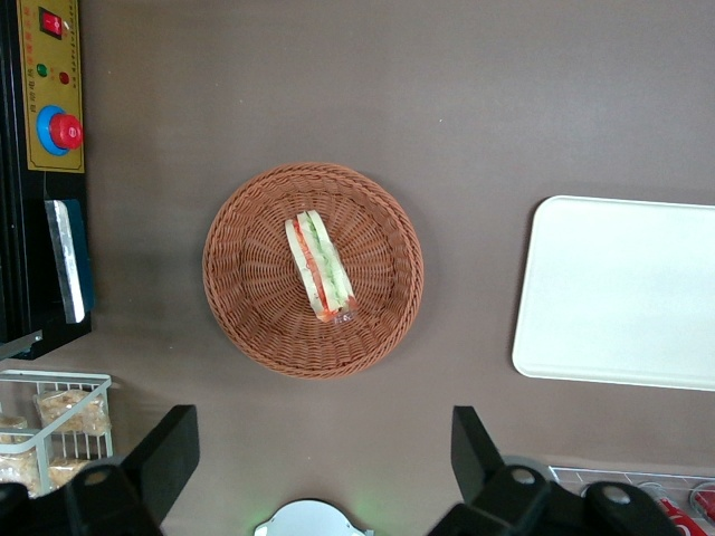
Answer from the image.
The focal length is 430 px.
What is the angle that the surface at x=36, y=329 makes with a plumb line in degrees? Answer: 3
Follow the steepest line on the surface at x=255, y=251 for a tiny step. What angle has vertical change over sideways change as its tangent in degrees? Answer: 1
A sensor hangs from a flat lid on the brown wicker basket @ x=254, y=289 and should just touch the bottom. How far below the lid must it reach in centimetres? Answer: 4.3
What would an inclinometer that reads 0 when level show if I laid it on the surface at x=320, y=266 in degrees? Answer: 43
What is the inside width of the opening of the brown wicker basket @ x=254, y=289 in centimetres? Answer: 27.4
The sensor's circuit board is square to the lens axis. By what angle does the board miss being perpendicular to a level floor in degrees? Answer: 77
